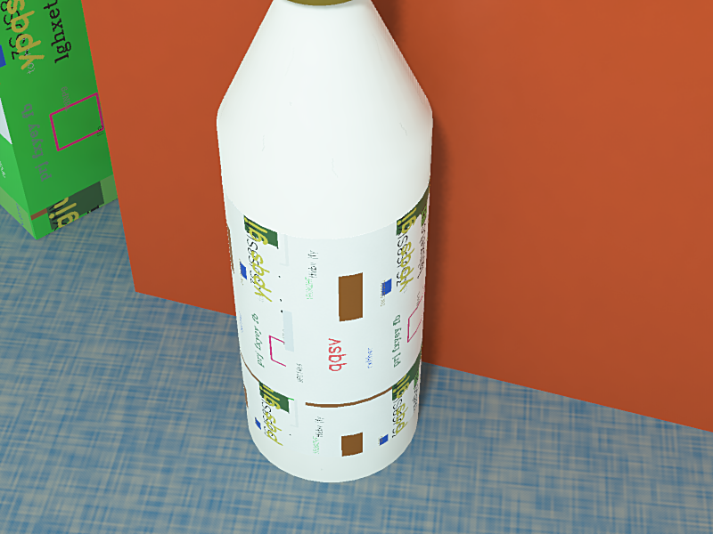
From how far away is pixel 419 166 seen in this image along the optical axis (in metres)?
0.357

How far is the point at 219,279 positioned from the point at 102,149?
0.289ft

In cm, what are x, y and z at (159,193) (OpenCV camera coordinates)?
(-7.4, -2.8, 46.3)

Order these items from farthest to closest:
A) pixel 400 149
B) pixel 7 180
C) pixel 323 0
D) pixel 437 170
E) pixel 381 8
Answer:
pixel 7 180
pixel 437 170
pixel 381 8
pixel 400 149
pixel 323 0

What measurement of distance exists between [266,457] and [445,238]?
0.338 feet

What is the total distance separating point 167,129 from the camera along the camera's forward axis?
438 millimetres

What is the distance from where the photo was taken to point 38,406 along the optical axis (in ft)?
1.524

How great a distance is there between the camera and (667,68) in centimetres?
35.7

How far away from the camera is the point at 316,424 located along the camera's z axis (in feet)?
1.365

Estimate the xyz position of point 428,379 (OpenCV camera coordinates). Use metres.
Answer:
(0.028, 0.043, 0.473)

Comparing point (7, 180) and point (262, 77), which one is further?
point (7, 180)

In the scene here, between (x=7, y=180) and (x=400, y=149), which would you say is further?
(x=7, y=180)

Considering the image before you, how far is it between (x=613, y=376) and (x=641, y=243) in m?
0.067

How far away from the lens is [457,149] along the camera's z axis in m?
0.402

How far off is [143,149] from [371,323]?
4.75 inches

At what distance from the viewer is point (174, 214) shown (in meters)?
0.468

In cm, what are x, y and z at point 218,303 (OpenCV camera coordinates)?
(-5.6, 1.5, 49.5)

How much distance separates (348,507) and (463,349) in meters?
0.078

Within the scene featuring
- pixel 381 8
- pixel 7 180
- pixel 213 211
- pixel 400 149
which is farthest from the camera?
pixel 7 180

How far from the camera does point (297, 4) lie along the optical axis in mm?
324

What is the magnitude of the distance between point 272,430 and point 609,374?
0.411ft

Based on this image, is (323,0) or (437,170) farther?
(437,170)

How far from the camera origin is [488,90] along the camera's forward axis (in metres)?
0.382
